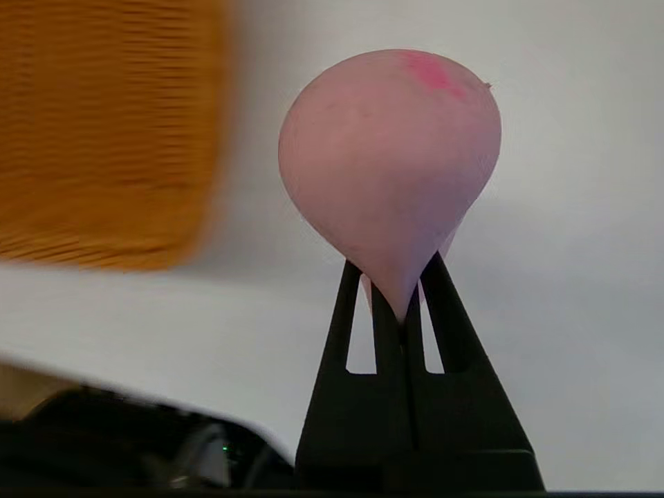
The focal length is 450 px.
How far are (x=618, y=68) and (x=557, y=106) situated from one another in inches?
1.59

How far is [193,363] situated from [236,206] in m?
0.101

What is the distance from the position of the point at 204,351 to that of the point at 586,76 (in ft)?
0.900

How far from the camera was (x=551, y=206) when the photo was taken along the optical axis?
255 mm

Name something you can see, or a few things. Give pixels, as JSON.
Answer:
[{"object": "basket", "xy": [53, 132]}]

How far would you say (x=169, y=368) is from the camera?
10.63 inches

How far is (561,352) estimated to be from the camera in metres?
0.261

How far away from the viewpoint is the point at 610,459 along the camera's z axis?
26.6 cm

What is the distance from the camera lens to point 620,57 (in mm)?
250

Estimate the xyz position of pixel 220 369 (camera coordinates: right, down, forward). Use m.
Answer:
(-0.069, 0.075, 0.272)

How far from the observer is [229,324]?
0.886ft

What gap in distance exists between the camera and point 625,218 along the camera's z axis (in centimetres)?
25.7

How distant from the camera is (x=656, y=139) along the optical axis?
0.829 feet

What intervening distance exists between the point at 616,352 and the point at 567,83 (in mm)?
159

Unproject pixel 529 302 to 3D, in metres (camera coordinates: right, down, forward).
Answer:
(0.113, 0.031, 0.258)
